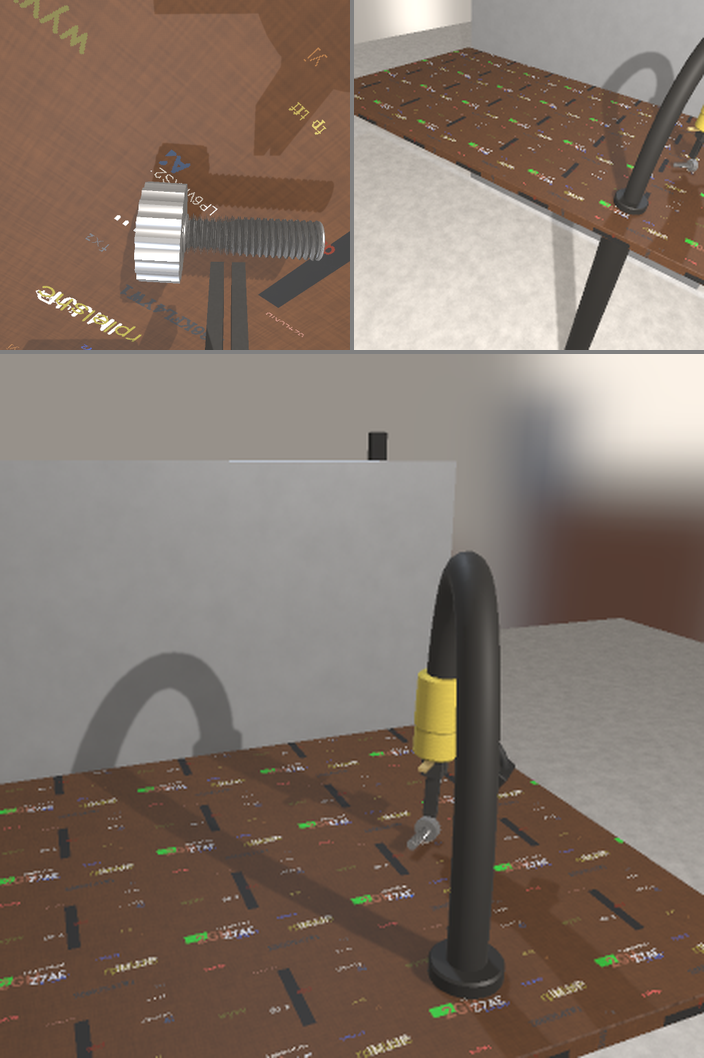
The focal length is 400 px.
The distance separating the surface at column 134, row 30 and the bolt seen at column 232, row 235 is roughly 8.1 cm.
Measured from the camera, the bolt seen at column 232, row 235 is 15.0 cm away.
The estimated depth of the surface at column 309, row 232 from the camera is 14.6 cm.
The range from the camera to the surface at column 325, row 48 is 13.1 cm.
The surface at column 209, row 183 is at a depth of 16.6 cm.
